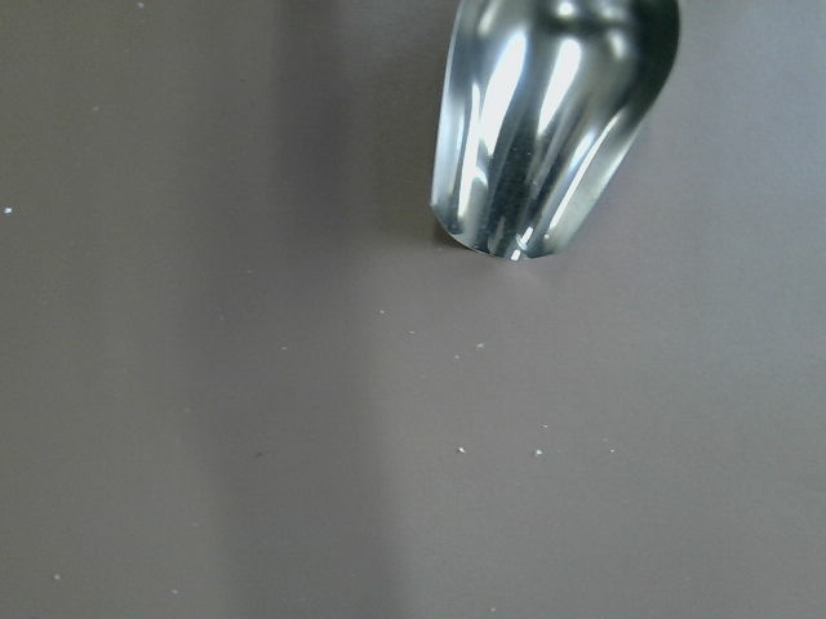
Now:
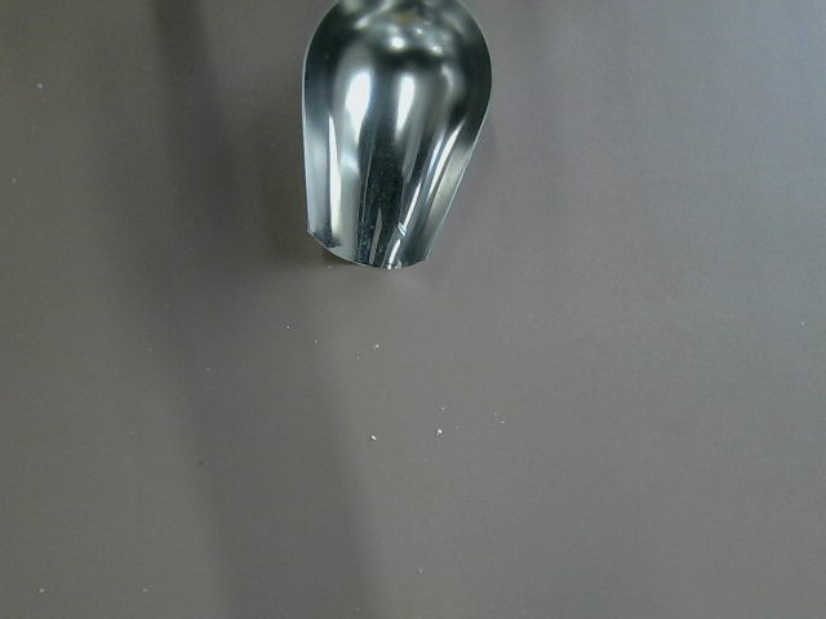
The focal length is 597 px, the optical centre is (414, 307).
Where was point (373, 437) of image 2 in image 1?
[461, 449]
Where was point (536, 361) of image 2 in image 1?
[659, 387]
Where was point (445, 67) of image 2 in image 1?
[616, 34]
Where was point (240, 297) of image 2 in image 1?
[334, 270]
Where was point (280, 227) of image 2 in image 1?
[390, 197]
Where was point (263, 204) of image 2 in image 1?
[375, 169]
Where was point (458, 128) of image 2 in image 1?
[623, 106]
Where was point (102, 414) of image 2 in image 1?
[157, 383]
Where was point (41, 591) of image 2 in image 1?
[58, 575]
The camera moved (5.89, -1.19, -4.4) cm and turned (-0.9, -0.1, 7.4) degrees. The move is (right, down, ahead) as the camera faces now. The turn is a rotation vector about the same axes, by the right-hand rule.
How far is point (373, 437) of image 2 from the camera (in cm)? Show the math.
Match in image 1: (461, 449)
Lens distortion: small
With the camera's turn undone = (461, 449) rotated by (0.9, 0.1, -7.4) degrees = (479, 432)
Disparity in x = 479 - 373 = 106 px
Pixels from centre = 479 - 414 = 65 px
Depth = (focal length × move right - pixels from centre × move ahead) / disparity = (597 × 5.89 - 65 × (-4.4)) / 106 = (3516.33 - (-286)) / 106 = 3802.33 / 106 = 35.9 cm
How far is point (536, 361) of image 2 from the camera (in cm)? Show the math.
Match in image 1: (659, 387)
Lens distortion: small
With the camera's turn undone = (659, 387) rotated by (0.9, 0.1, -7.4) degrees = (667, 345)
Disparity in x = 667 - 536 = 131 px
Pixels from centre = 667 - 414 = 253 px
Depth = (focal length × move right - pixels from centre × move ahead) / disparity = (597 × 5.89 - 253 × (-4.4)) / 131 = (3516.33 - (-1113.2)) / 131 = 4629.53 / 131 = 35.3 cm
